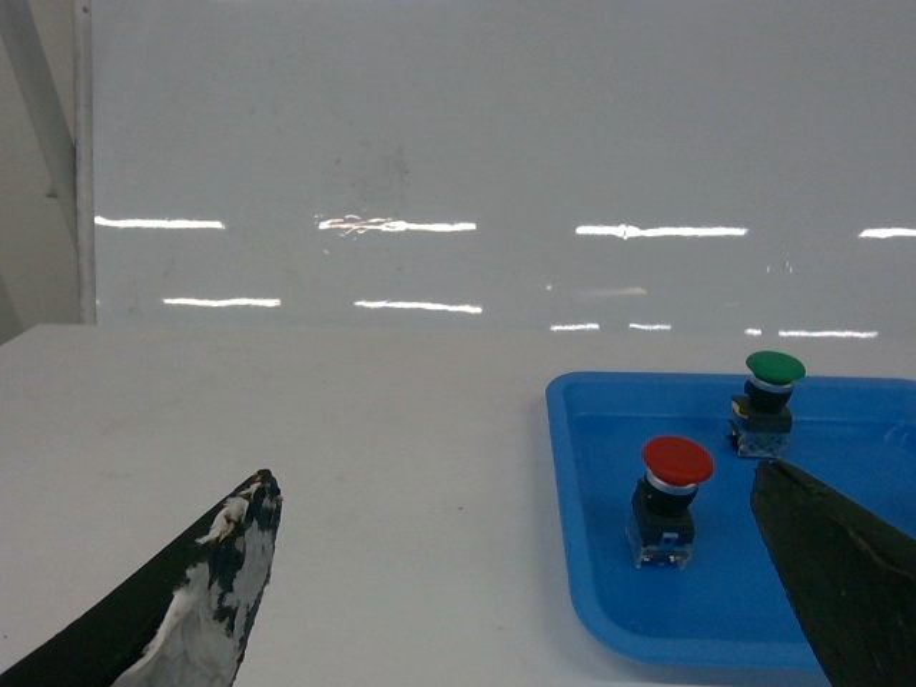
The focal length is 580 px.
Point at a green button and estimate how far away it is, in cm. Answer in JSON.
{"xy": [770, 365], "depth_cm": 41.2}
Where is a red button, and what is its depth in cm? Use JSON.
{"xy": [679, 461], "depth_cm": 32.0}
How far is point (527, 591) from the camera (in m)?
0.336
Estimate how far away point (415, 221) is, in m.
0.647
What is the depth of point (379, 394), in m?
0.526
